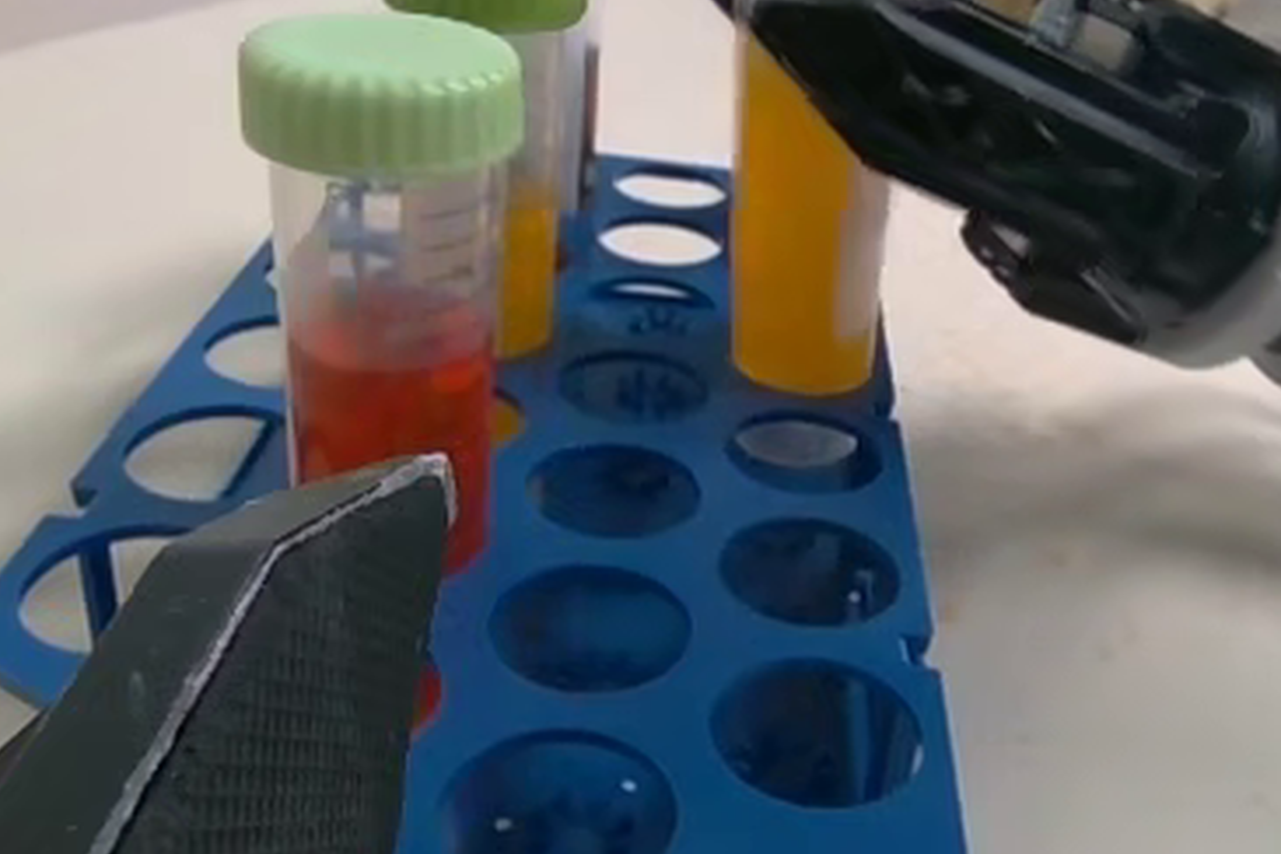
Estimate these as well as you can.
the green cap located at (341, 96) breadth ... 33 mm.
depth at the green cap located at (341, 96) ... 161 mm.
